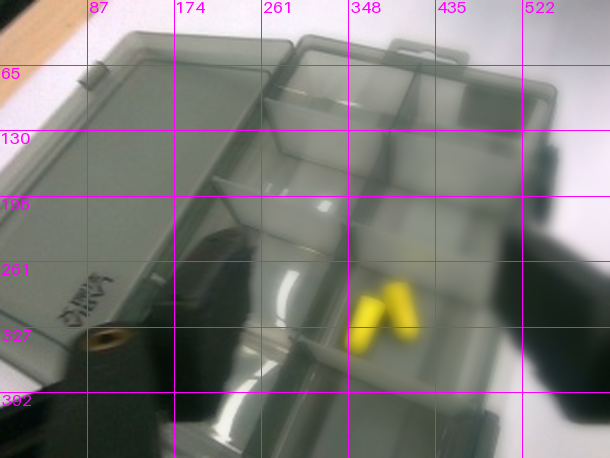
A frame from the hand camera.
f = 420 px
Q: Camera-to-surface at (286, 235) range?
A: 8.0 inches
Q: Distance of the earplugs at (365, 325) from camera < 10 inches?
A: Yes
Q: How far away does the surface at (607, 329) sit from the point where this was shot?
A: 2.4 inches
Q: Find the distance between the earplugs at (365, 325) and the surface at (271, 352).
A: 1.7 inches
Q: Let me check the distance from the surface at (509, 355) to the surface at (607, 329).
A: 4.8 inches
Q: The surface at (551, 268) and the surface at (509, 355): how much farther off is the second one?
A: 3.8 inches
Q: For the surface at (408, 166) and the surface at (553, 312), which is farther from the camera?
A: The surface at (408, 166)
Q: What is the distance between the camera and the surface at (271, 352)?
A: 7.3 inches
